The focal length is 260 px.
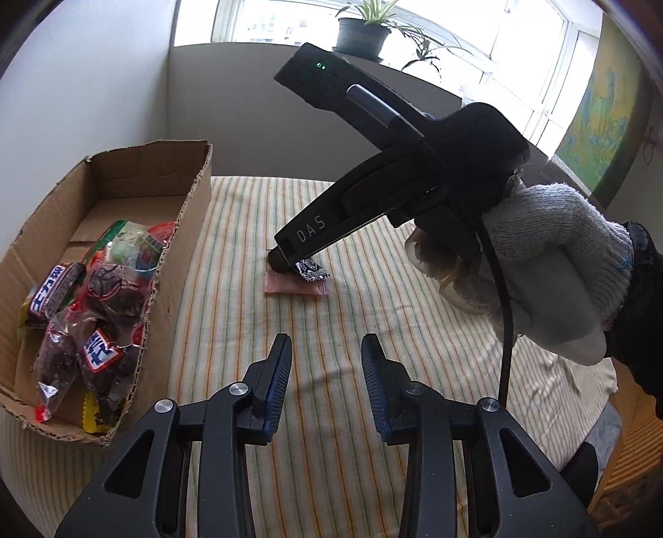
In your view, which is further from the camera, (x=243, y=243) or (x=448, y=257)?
(x=243, y=243)

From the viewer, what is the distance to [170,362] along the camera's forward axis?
13.3 centimetres

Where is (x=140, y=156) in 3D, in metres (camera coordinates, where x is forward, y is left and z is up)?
(0.195, 0.198, 0.125)

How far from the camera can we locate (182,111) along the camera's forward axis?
493 mm

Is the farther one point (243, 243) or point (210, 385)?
point (243, 243)

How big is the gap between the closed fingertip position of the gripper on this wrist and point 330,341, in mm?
44

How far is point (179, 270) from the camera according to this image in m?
0.148

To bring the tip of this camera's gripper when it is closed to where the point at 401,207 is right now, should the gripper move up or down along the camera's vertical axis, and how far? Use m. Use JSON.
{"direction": "up", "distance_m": 0.062}

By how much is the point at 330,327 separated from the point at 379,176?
122 millimetres

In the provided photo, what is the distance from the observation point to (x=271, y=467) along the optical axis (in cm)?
10.7

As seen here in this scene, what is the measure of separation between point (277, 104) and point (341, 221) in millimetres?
635

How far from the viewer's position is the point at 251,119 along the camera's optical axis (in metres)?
0.568

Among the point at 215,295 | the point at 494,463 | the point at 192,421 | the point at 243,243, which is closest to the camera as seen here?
the point at 494,463

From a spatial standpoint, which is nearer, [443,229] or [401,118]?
[401,118]

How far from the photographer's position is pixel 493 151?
0.067 m

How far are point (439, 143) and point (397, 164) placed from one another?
1.8 cm

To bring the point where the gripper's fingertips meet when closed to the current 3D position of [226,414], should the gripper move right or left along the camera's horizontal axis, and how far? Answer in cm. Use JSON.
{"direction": "left", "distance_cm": 3.1}

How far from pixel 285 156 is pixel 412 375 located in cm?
68.1

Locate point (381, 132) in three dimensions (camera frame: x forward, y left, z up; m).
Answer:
(0.088, -0.021, 0.056)

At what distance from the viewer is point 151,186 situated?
0.723 ft

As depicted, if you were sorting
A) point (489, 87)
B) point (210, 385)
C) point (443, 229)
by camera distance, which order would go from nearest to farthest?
point (443, 229), point (210, 385), point (489, 87)

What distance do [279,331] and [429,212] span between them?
121 millimetres

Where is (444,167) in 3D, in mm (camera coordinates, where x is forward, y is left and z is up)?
(77, -41, 37)

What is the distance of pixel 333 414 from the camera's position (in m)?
0.137

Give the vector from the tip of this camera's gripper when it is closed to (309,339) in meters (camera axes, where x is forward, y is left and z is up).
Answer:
(0.040, 0.011, -0.010)

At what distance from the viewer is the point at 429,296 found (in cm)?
22.4

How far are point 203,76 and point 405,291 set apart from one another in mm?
675
